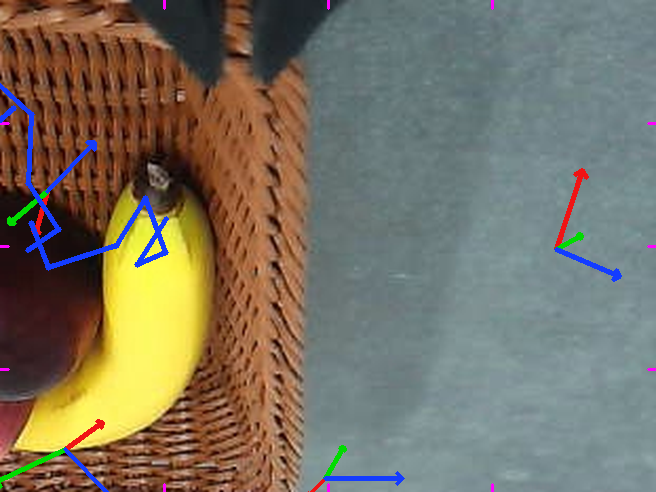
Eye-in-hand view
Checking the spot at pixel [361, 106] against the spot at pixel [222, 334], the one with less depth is the spot at pixel [361, 106].
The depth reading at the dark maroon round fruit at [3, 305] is 11.5 inches.
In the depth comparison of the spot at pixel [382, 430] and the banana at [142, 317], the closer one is the banana at [142, 317].
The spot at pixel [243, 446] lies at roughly 16.2 inches from the camera.
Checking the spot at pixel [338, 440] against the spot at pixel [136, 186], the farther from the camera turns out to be the spot at pixel [338, 440].
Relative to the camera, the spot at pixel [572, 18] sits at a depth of 10.8 inches.
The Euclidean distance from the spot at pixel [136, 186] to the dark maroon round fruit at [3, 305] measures 2.3 inches.
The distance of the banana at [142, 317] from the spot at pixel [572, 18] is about 6.2 inches.
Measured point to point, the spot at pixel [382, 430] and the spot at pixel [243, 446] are 4.2 inches apart.
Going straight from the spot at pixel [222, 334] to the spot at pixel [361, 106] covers 4.5 inches.
